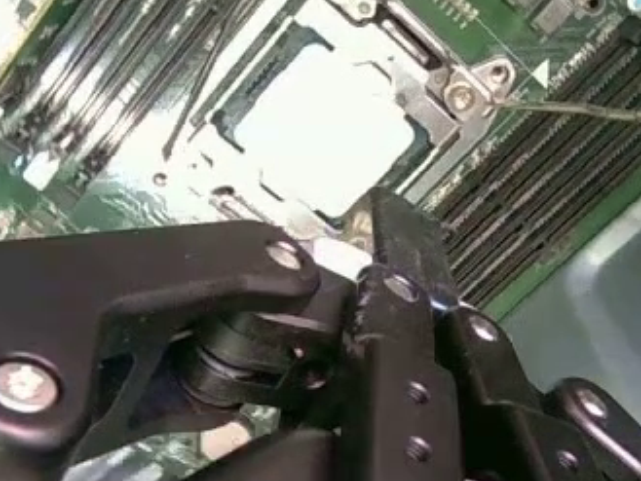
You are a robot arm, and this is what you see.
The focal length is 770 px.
Does the gap between the lens and pixel 353,137 exceed 4 inches? Yes or no?

yes

Which is further off, pixel 606,115 or pixel 437,320?

pixel 606,115

Next, the distance between pixel 102,32 and pixel 528,221. Give it in inches. Digits only.

5.7

Guess how far pixel 528,221 is from the lens. Give it in inches. Digits only.

9.9

Is pixel 102,32 more than 4.1 inches from where the picture was taken? Yes or no?

yes

